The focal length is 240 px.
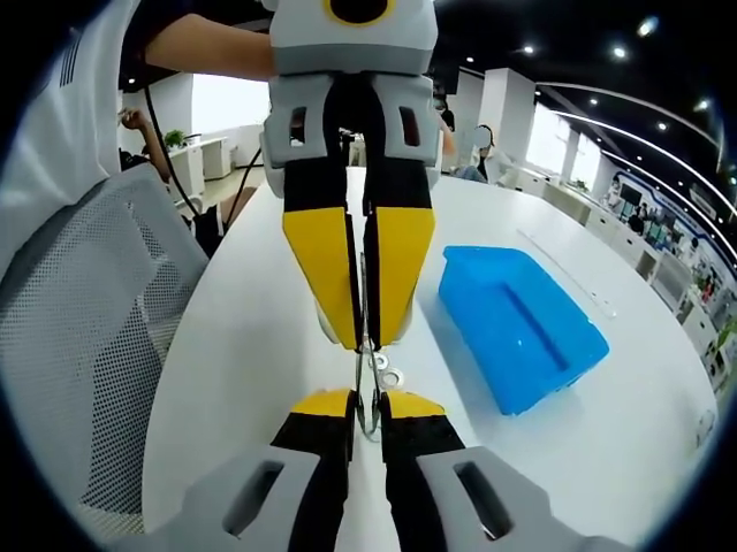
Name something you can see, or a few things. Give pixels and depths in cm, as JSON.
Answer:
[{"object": "desk", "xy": [266, 346], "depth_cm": 17.7}, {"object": "tweezers", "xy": [366, 385], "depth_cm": 16.1}]

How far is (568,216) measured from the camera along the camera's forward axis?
0.75m

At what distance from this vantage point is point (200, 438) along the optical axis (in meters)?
0.10

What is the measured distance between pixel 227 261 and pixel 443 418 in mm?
285

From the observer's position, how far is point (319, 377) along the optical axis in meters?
0.16

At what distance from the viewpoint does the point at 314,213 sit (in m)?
0.07

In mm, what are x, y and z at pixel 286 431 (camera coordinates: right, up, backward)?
(-27, -48, -64)

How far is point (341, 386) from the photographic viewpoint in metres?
0.16

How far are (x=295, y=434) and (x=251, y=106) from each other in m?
4.89

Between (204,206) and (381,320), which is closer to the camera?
(381,320)

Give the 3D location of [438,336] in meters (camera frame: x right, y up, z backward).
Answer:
(0.059, -0.049, -0.207)

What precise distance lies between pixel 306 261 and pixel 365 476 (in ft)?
0.42

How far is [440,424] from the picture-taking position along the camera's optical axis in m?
0.07

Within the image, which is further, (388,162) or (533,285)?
(533,285)

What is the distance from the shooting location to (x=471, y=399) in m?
0.16

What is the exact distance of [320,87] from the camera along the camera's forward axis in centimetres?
8.4

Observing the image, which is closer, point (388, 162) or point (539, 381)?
point (388, 162)

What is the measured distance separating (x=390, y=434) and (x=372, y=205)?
0.249 feet
